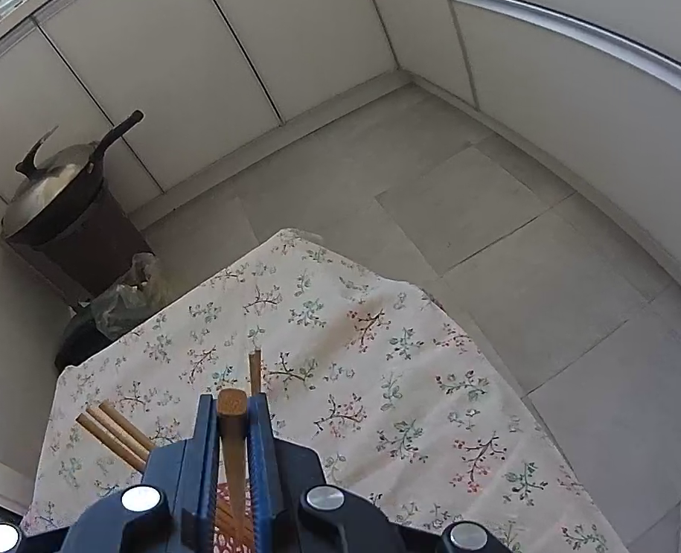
Please tell me the depth of the point at x=50, y=10 as seen from the camera. ~31.9 inches
depth check: the point at x=104, y=190 beyond the point at x=371, y=109? No
For this image, determine the depth of the point at x=583, y=80. ~24.8 inches
Range to the point at x=224, y=34? ~41.3 inches
Tell me how much more distant the point at x=141, y=108 is than the point at x=558, y=88. ~14.5 inches
